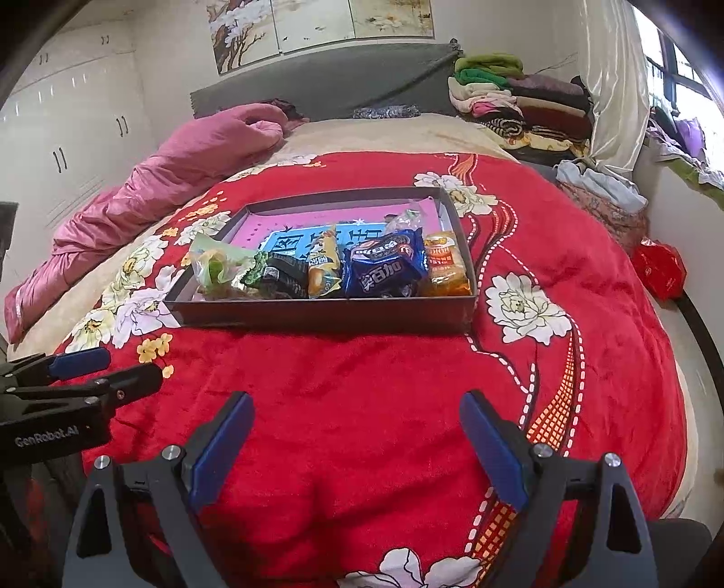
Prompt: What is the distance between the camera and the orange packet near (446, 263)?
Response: 22.1 cm

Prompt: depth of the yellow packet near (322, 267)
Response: 24.5 cm

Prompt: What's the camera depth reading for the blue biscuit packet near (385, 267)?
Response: 19.4 cm

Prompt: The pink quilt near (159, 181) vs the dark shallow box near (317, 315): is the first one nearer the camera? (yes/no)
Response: no

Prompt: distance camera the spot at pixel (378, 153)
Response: 59.9 cm

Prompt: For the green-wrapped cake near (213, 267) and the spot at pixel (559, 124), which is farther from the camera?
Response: the spot at pixel (559, 124)

